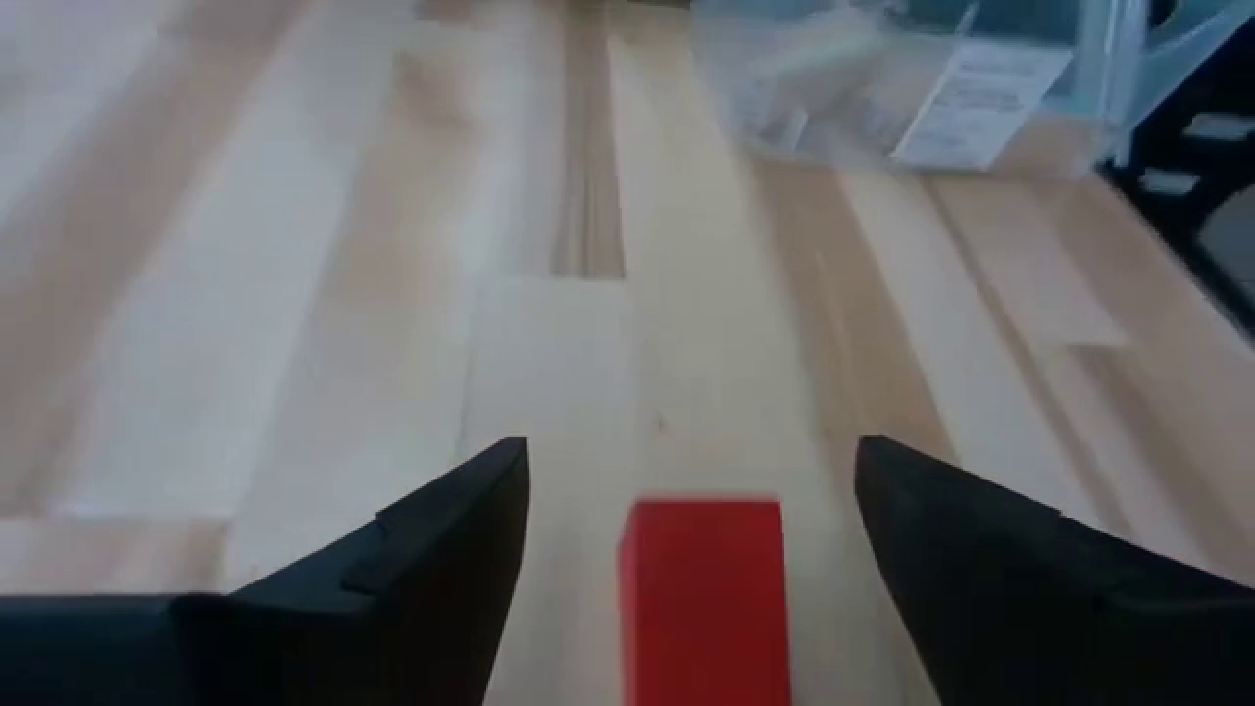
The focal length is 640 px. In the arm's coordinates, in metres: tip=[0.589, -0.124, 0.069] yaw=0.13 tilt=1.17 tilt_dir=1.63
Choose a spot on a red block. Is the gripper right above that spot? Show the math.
Red block: pixel (704, 597)
Where the gripper would land: (666, 539)
Offset right in the image ≈ 0.007 m
Offset up in the image ≈ -0.010 m
Image right, in the arm's axes = (cos(yaw), sin(yaw)) = (cos(0.13), sin(0.13)) = (0.992, 0.130)
Image up, in the arm's axes = (-sin(yaw), cos(yaw)) = (-0.130, 0.992)
Move = offset right · image right + offset up · image up = 0.007 · (0.992, 0.130) + (-0.010) · (-0.130, 0.992) = (0.008, -0.009) m
Goal = tip + move = (0.589, -0.124) + (0.008, -0.009) = (0.597, -0.133) m
Distance to move = √(0.008² + (-0.009)²) = 0.012 m
Lined up (within 0.02 m)? 0.012 < 0.02, so yes
